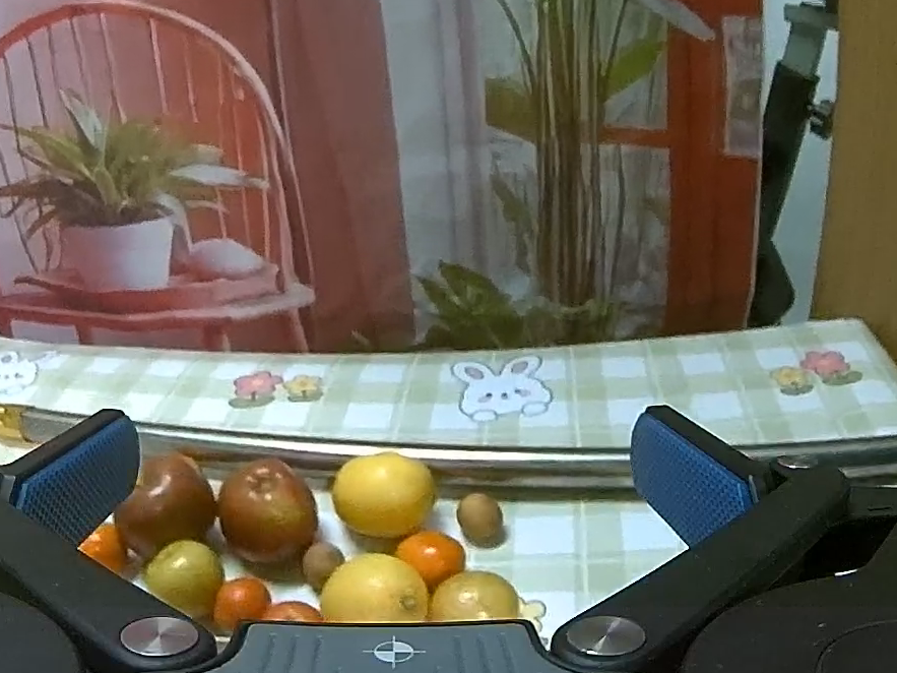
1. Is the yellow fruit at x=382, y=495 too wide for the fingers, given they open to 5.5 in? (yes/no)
no
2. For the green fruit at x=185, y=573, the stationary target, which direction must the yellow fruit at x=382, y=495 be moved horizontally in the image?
left
